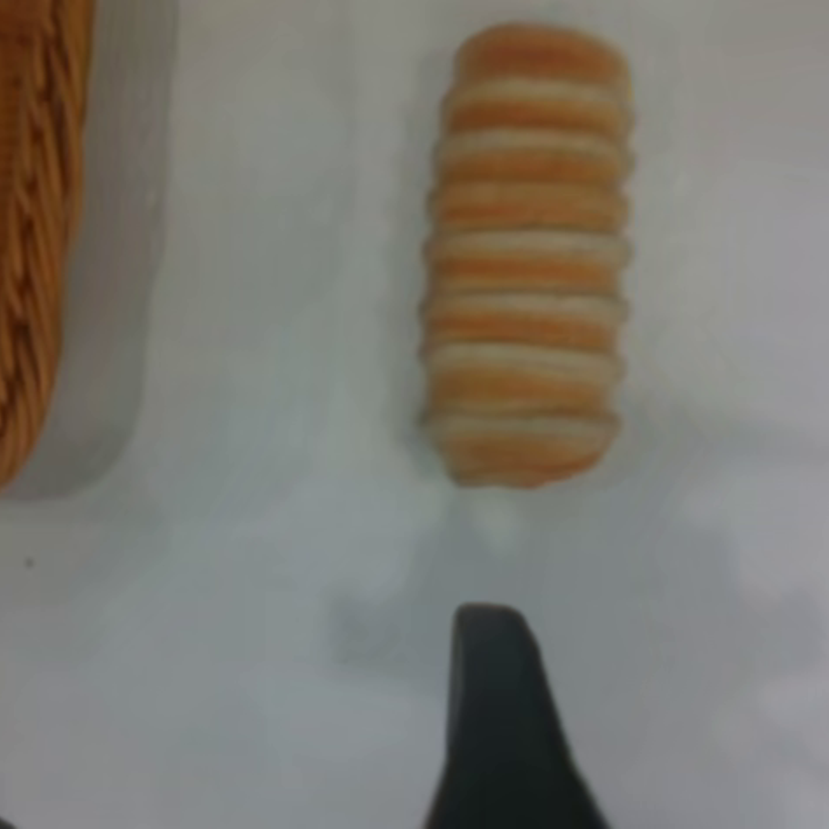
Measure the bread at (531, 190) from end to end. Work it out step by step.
True size: about 13.8 cm
Opposite edges: (515, 485), (540, 29)
Apparent size = sqrt((540 - 515)^2 + (485 - 29)^2) = 457 px
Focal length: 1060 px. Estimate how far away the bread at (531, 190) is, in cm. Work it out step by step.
Distance from the camera = focal length * true size / apparent size = 1060 * 13.8 / 457 = 32.0 cm
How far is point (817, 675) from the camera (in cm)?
34.2
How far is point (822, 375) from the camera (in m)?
0.35
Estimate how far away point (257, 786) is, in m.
0.35
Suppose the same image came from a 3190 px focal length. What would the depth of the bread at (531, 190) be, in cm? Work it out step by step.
Distance from the camera = focal length * true size / apparent size = 3190 * 13.8 / 457 = 96.3 cm
